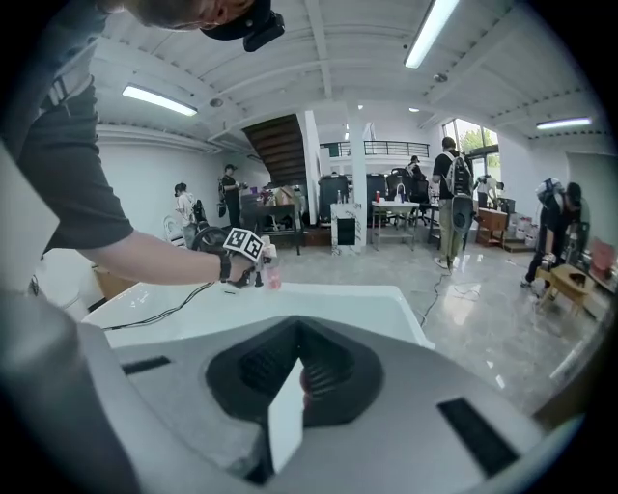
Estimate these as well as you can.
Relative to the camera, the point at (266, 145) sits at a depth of 122.7 in.
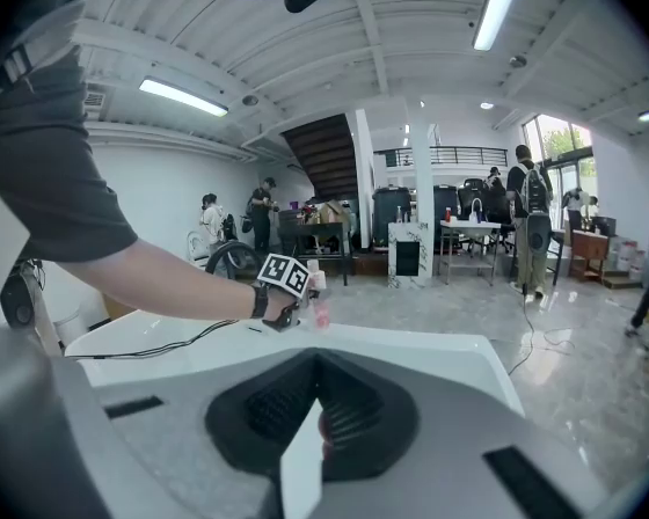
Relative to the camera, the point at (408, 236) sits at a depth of 76.2 in.
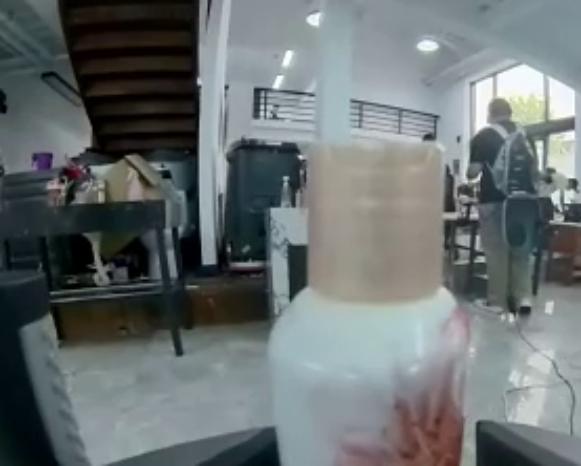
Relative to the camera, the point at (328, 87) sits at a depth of 90.4 in.
